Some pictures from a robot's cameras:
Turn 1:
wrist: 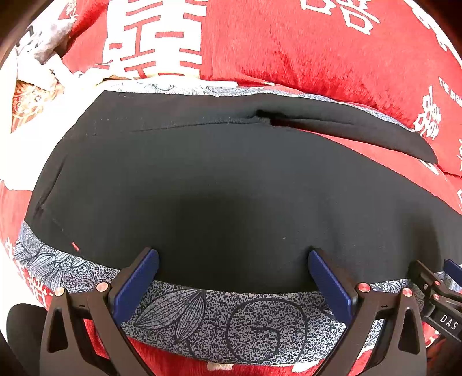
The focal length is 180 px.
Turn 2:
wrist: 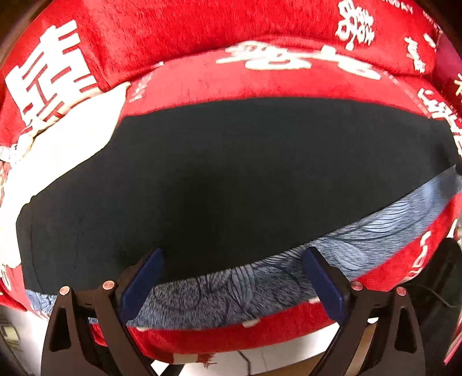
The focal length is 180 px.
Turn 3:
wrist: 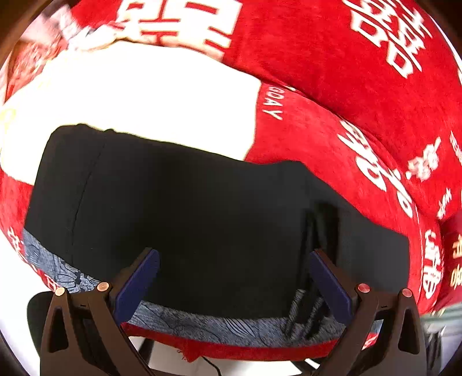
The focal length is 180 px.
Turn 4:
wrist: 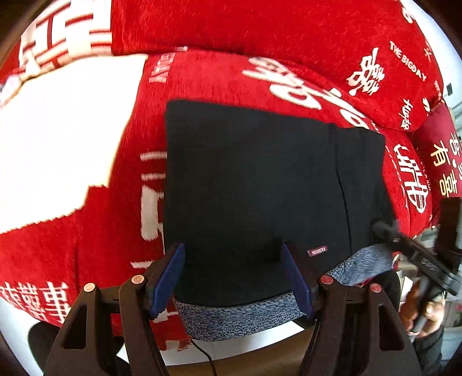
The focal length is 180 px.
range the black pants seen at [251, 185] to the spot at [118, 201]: 132 mm
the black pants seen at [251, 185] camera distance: 139 mm
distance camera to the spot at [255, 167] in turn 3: 188 mm
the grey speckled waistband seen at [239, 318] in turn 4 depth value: 113 mm
